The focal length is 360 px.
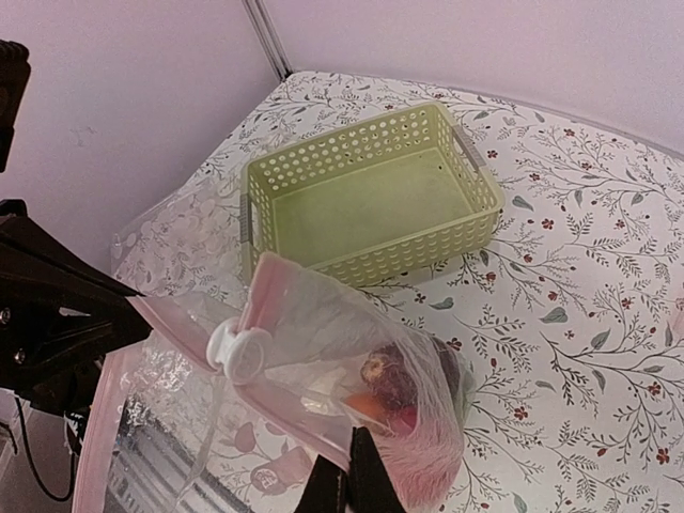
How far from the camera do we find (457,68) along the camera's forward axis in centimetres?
57.8

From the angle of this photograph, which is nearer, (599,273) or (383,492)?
(383,492)

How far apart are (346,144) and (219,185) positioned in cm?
24.5

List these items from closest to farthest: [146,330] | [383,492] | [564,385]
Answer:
[383,492] → [146,330] → [564,385]

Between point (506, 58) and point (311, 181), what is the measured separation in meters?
0.386

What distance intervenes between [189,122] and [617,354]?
80.8cm

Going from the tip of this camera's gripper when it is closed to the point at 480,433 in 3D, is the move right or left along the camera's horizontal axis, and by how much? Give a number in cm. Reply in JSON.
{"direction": "right", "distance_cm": 13.6}

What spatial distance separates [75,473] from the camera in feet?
1.257

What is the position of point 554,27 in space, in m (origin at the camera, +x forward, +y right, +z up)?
(0.407, 0.315, 0.340)

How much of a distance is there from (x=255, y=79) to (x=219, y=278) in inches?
20.47

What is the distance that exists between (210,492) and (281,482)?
9.5 cm

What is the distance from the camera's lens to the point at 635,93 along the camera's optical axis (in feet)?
1.314

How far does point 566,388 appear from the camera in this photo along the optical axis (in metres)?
0.311

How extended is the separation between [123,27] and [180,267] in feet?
1.450

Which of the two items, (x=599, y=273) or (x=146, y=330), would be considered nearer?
(x=146, y=330)

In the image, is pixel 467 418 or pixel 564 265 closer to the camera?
pixel 467 418

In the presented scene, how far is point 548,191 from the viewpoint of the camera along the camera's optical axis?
0.438 meters

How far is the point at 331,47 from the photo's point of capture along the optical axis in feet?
2.257

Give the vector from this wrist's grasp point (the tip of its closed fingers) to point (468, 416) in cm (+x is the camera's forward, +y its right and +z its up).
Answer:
(23.6, 12.6, -11.1)

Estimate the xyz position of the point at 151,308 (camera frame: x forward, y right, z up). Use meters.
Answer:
(0.127, -0.074, -0.021)

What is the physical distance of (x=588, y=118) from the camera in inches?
19.23

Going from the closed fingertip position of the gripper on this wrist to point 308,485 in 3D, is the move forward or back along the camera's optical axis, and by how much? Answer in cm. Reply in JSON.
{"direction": "back", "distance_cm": 2.8}

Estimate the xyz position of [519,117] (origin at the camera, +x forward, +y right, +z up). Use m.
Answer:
(0.522, 0.291, 0.227)

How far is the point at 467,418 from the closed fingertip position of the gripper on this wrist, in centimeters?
28.9

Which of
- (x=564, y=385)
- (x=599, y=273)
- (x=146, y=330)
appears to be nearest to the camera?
(x=146, y=330)

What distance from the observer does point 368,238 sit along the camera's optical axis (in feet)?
1.545

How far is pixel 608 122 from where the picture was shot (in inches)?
18.49
